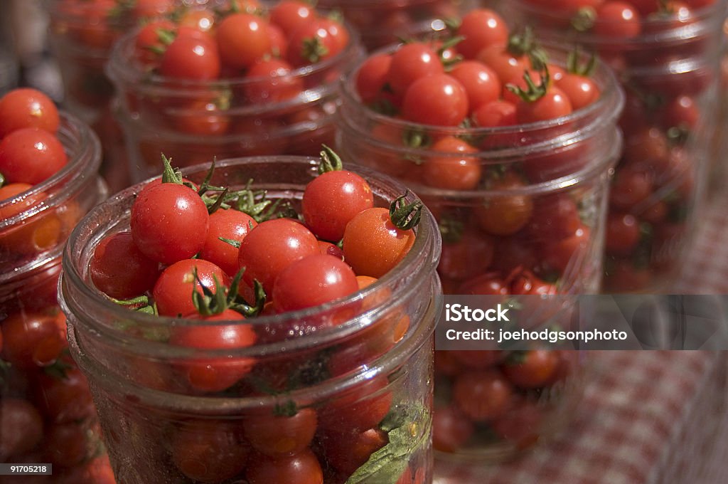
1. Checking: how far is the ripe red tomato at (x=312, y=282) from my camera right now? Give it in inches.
approximately 10.6 in
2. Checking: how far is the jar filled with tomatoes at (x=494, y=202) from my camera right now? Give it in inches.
approximately 14.1 in
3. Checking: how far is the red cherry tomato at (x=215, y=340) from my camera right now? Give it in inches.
approximately 10.4 in
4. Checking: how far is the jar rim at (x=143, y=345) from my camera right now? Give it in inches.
approximately 10.7 in
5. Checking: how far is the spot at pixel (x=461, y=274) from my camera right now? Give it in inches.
approximately 14.3 in
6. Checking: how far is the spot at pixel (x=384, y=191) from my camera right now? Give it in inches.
approximately 12.5 in
